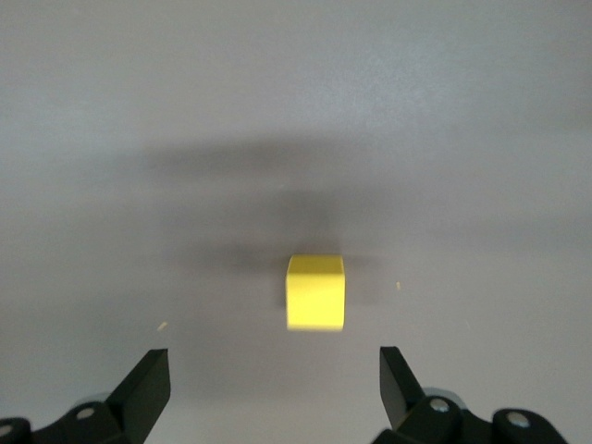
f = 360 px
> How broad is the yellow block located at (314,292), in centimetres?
5.0 centimetres
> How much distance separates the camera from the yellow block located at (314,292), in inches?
11.7 inches
